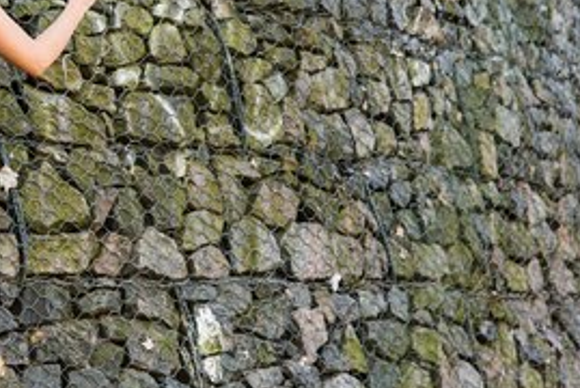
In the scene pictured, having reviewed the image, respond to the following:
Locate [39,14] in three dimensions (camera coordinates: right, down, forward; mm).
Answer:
(-1064, -766, 7376)

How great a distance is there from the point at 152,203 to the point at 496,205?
11.2 feet

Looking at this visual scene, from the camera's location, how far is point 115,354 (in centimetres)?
718

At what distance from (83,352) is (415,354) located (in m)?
2.36

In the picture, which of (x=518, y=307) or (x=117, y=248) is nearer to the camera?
(x=117, y=248)

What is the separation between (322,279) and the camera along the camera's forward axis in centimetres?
843

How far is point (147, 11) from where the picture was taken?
308 inches

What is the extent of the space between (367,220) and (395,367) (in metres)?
0.76

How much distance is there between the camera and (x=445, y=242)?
963 centimetres

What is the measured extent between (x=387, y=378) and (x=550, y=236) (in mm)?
3000

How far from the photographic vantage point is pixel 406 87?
9589mm

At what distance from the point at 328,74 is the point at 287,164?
2.20 feet

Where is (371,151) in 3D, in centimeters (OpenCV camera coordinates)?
(43, -22, 914)

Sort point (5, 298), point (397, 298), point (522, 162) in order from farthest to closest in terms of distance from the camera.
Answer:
point (522, 162), point (397, 298), point (5, 298)

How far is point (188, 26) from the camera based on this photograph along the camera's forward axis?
8.02 meters

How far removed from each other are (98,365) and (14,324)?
0.42m

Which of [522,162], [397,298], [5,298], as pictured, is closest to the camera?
[5,298]

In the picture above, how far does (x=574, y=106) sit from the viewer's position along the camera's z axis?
12.4 m

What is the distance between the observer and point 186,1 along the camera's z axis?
26.4 feet

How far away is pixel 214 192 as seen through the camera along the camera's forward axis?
7933 mm

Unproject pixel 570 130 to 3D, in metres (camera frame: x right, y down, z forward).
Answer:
(1.92, -0.44, 12.16)

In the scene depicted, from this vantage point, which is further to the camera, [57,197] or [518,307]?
[518,307]

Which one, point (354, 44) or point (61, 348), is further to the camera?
point (354, 44)
